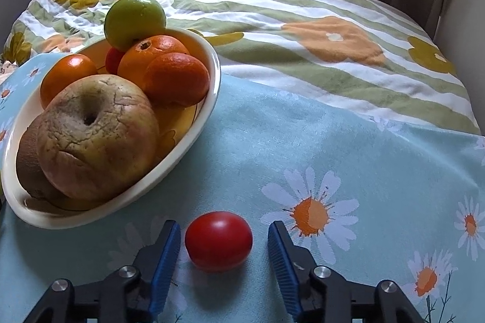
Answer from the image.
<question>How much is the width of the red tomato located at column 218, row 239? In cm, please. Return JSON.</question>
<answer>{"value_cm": 3.2}</answer>
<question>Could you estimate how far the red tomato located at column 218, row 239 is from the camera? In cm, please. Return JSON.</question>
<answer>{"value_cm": 10.5}</answer>
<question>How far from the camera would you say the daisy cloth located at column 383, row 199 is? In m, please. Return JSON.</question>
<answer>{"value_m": 0.127}</answer>
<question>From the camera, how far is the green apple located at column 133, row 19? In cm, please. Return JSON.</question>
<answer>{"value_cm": 14.7}</answer>
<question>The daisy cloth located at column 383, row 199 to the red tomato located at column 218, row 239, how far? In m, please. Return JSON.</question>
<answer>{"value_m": 0.111}</answer>
